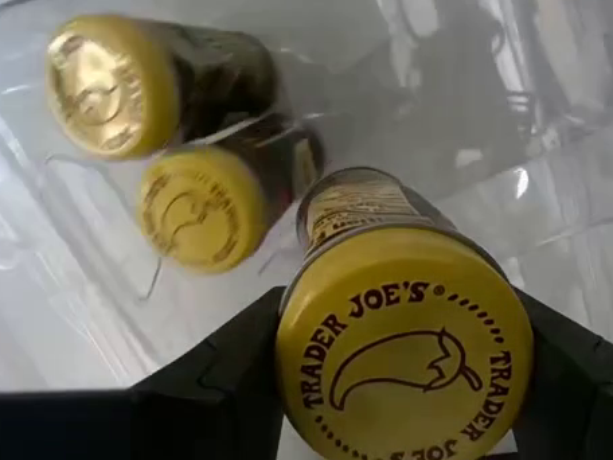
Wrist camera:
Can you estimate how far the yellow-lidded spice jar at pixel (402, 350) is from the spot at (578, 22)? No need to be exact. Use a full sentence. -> Measured point to point, the spot at (578, 22) and the yellow-lidded spice jar at pixel (402, 350) are 22cm apart.
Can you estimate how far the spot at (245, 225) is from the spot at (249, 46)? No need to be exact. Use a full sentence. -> Measured point to point, the spot at (249, 46) and the spot at (245, 225) are 12cm apart.
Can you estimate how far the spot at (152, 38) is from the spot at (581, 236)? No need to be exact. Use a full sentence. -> Measured point to point, the spot at (581, 236) and the spot at (152, 38) are 24cm apart.
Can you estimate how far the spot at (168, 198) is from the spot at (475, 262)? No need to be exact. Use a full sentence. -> Measured point to point, the spot at (475, 262) and the spot at (168, 198) are 14cm apart.
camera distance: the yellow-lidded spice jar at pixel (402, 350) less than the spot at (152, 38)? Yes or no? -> yes
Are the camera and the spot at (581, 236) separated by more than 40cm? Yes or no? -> no
